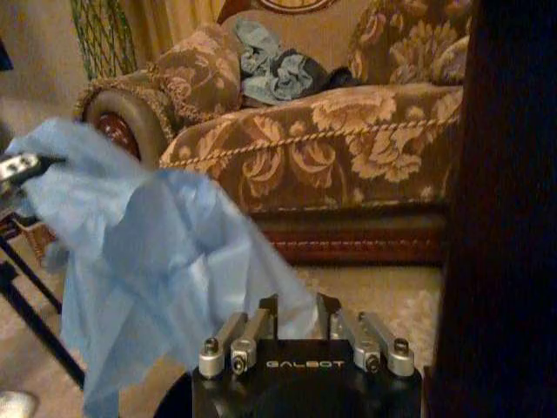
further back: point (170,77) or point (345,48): point (345,48)
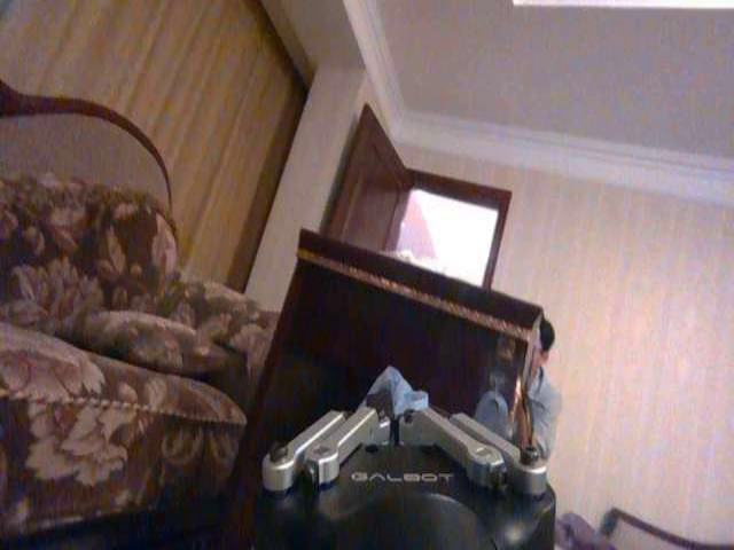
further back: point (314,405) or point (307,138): point (307,138)
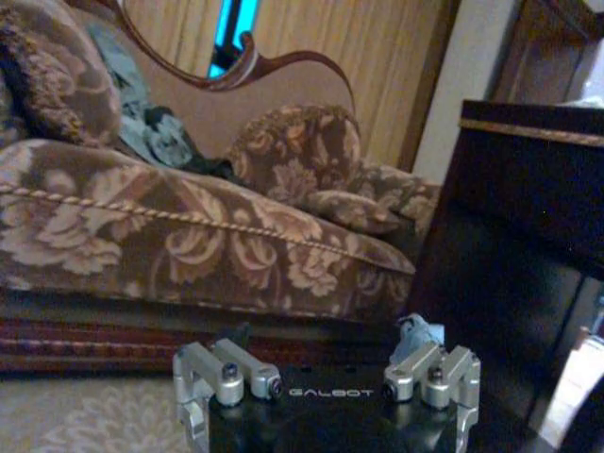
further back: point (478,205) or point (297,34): point (297,34)
